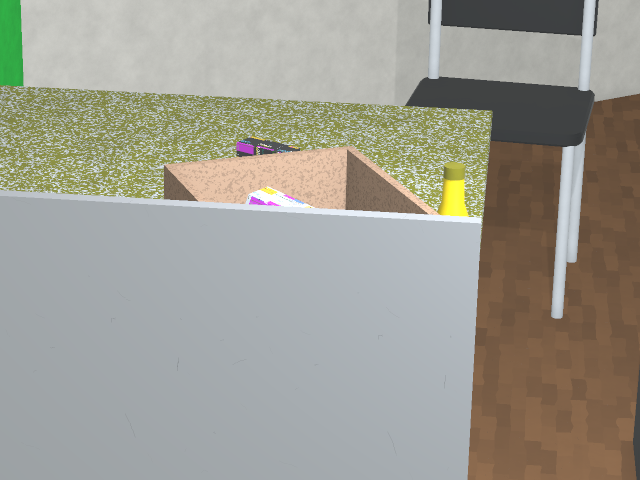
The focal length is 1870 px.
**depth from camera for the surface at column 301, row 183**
~9.3 ft

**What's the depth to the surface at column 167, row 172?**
~9.0 ft

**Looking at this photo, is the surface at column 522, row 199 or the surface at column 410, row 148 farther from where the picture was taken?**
the surface at column 522, row 199

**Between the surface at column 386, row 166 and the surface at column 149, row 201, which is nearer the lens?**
the surface at column 149, row 201

